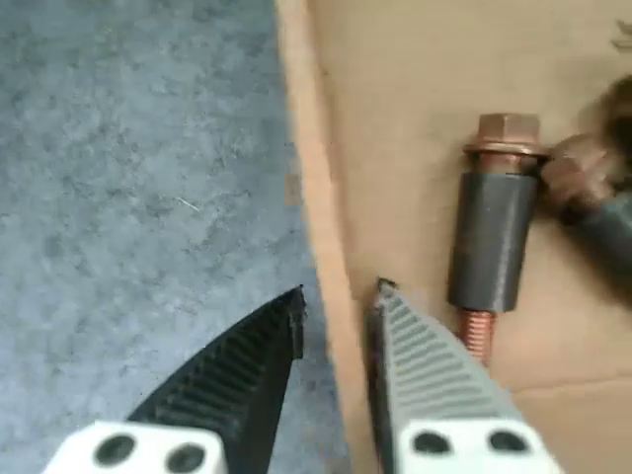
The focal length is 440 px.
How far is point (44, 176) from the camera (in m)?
0.136
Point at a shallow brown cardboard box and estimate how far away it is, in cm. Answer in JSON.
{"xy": [391, 79], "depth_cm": 12.3}
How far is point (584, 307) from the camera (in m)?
0.125
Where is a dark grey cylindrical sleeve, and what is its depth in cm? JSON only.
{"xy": [497, 202], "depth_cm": 11.6}
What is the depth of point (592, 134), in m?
0.118
